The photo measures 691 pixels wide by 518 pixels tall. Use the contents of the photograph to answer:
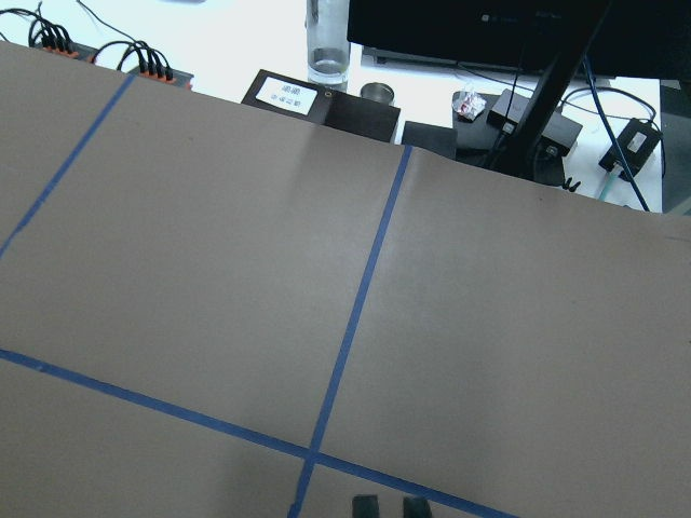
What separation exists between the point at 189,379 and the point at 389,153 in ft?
1.187

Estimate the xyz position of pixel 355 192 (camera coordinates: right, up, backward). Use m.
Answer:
(0.011, 0.079, -0.611)

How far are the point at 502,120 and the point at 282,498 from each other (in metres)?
0.635

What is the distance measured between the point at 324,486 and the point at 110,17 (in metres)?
0.862

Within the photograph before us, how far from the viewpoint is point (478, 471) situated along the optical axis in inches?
18.77

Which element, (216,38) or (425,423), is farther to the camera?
(216,38)

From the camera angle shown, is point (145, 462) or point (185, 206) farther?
point (185, 206)

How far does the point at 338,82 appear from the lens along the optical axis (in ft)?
2.743

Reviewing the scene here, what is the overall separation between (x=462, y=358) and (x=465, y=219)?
17.3 cm

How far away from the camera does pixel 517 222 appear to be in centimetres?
60.4

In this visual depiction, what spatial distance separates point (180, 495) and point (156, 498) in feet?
0.073

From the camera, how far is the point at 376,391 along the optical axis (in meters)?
0.506

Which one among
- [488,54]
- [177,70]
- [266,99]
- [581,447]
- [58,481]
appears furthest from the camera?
[177,70]

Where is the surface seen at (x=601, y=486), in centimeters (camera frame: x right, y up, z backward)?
(24.3, -21.9, -47.5)

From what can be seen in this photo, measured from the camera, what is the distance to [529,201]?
24.47 inches

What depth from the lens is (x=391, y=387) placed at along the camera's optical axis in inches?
20.01

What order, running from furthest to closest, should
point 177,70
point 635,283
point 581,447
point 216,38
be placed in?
point 216,38, point 177,70, point 635,283, point 581,447

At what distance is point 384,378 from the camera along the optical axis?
512mm

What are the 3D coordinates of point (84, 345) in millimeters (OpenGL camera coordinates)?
(-268, -90, -510)

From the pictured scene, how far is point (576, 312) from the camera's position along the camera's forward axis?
21.84 inches

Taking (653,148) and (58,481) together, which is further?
(653,148)

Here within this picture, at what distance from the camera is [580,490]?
473mm

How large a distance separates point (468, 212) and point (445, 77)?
36.9 cm
